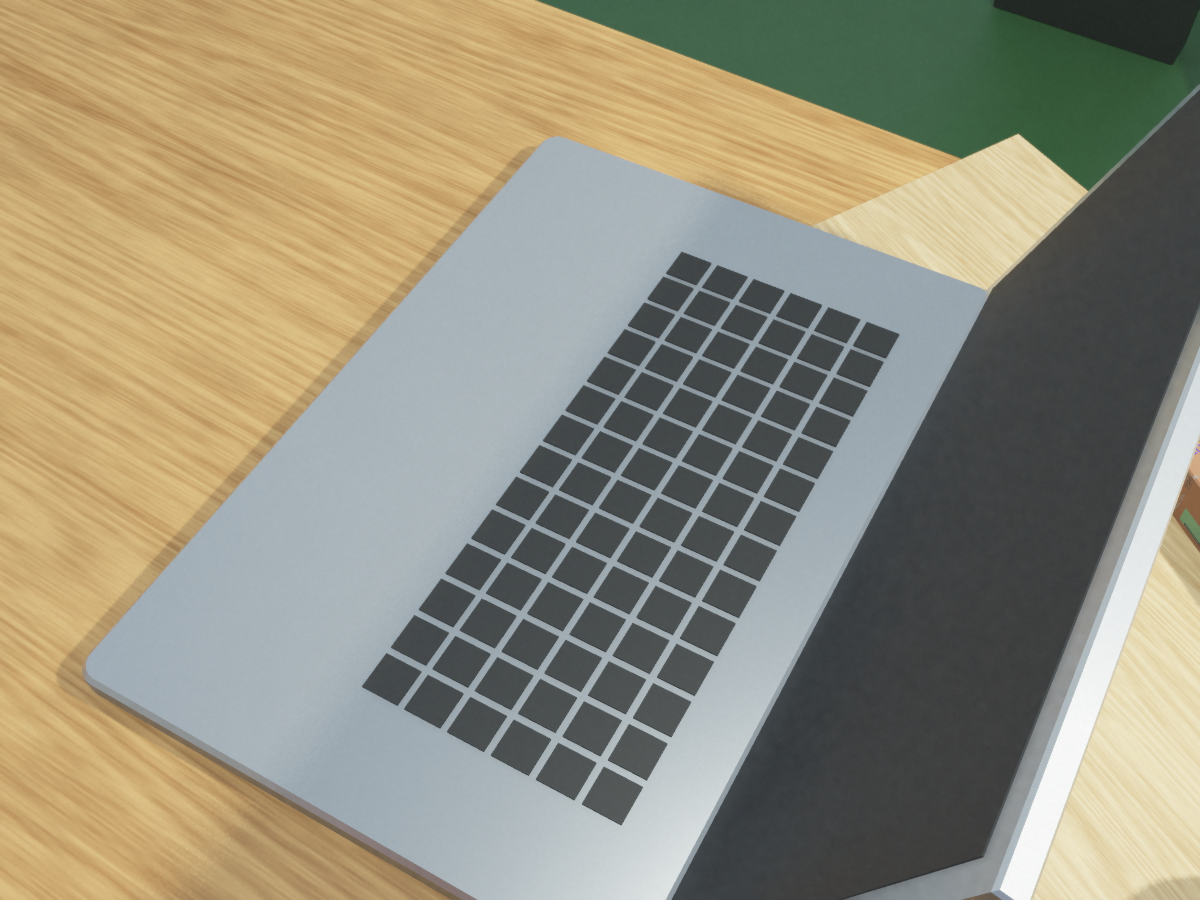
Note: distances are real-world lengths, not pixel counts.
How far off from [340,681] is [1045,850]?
309 mm

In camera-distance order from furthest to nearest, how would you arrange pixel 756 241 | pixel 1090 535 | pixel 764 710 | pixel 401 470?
pixel 756 241 → pixel 401 470 → pixel 764 710 → pixel 1090 535

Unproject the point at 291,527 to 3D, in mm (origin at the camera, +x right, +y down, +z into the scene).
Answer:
(-126, 32, 542)

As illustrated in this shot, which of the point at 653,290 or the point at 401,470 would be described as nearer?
the point at 401,470

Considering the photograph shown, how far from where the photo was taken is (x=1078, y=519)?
323mm

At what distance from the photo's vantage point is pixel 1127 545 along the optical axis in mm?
289

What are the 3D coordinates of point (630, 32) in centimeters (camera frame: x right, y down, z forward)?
(5.0, -68.6, 217.6)

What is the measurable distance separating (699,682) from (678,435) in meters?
0.12

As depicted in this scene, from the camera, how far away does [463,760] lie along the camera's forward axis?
48.0 cm

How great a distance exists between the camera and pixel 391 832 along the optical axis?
46.4 centimetres

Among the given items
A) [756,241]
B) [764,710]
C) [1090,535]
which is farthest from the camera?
[756,241]

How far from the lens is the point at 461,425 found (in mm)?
573

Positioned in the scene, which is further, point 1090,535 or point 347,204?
point 347,204

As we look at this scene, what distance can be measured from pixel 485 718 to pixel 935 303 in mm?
287

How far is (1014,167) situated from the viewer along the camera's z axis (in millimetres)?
687

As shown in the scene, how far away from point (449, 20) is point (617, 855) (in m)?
0.51

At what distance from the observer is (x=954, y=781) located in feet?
0.95

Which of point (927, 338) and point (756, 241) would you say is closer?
point (927, 338)

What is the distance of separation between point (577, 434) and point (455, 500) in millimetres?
60

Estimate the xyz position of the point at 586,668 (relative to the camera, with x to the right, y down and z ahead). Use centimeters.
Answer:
(-0.5, 8.3, 50.0)

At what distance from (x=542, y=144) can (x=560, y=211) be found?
0.169ft

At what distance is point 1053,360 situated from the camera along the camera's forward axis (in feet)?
1.43

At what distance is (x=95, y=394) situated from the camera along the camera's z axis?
23.81 inches
